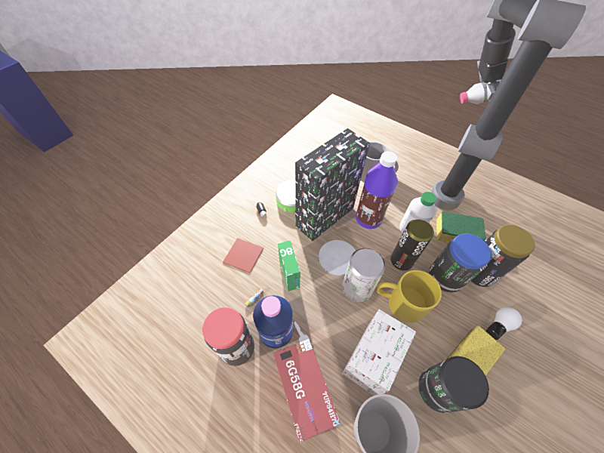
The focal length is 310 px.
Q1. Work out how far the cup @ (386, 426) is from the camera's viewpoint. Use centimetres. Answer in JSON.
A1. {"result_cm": 53.6}

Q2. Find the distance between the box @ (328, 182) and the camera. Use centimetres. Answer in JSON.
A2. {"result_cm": 60.0}

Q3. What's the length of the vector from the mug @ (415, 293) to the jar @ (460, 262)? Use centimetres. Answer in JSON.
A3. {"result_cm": 12.6}

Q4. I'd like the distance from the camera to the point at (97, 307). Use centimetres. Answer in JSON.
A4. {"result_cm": 64.8}

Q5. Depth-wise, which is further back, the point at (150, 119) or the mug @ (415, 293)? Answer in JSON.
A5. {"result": "point at (150, 119)"}

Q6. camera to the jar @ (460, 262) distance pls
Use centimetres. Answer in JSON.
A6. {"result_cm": 58.4}

